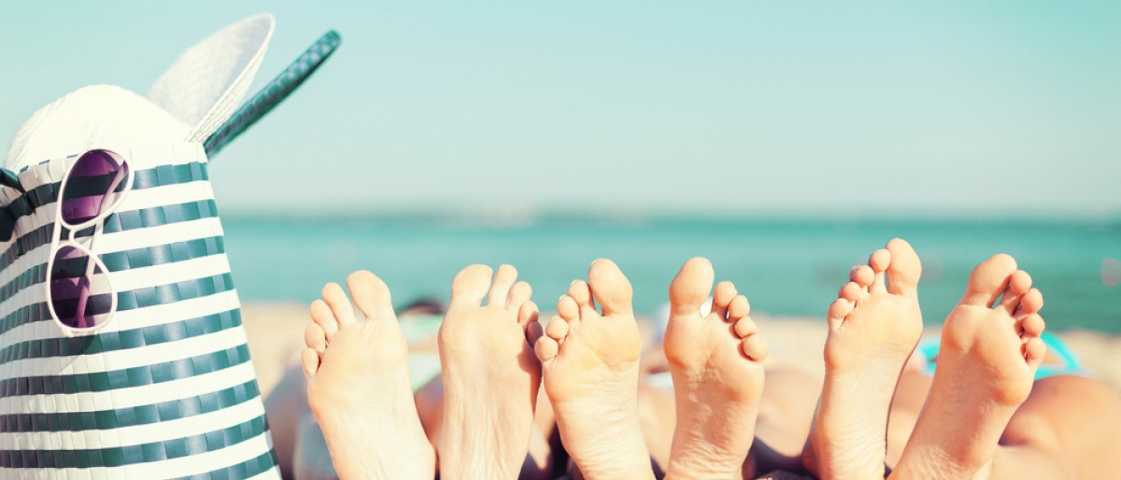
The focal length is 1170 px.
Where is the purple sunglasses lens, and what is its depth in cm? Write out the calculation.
Location: (78, 289)
Edges: (63, 247), (92, 327)
Size in the image = √((92 − 63)² + (327 − 247)²) = 85 px
True size ≈ 6.1 cm
Distance = focal length × true size ÷ size in the image = 1170 × 6.1 ÷ 85 = 84.0 cm
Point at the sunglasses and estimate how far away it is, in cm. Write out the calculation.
Location: (78, 260)
Edges: (71, 335), (97, 149)
Size in the image = √((97 − 71)² + (335 − 149)²) = 188 px
True size ≈ 13.6 cm
Distance = focal length × true size ÷ size in the image = 1170 × 13.6 ÷ 188 = 84.6 cm
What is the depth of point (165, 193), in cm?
85.9
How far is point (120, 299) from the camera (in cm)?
84.3
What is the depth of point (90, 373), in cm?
84.8
